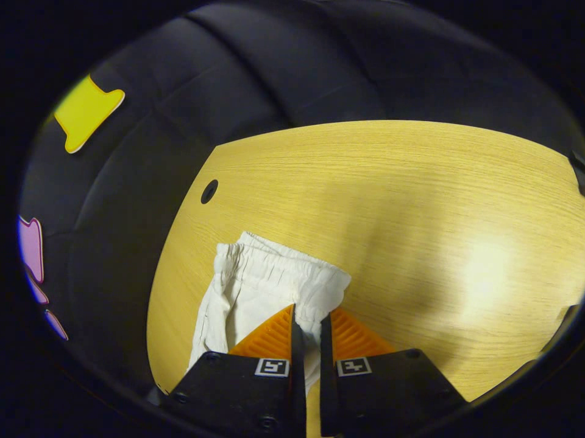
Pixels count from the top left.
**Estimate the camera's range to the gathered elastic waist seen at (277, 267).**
The depth is 0.158 metres.

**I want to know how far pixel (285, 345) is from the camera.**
Close to 0.082 metres.

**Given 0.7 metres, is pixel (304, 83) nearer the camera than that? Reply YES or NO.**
YES

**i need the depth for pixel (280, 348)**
Roughly 0.080 metres from the viewpoint.

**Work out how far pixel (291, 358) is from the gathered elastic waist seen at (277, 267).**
Around 0.093 metres.

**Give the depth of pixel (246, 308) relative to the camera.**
It's 0.156 metres away.

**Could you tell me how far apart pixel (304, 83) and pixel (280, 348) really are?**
The distance is about 0.588 metres.

